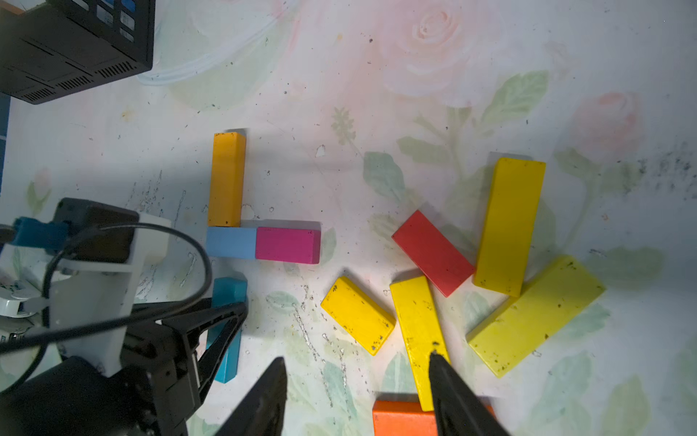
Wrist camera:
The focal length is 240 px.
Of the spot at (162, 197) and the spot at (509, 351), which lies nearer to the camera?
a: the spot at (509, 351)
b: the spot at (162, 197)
a
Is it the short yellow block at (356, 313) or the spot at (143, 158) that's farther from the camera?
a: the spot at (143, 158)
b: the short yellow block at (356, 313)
a
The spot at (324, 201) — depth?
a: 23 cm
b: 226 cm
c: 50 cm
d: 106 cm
a
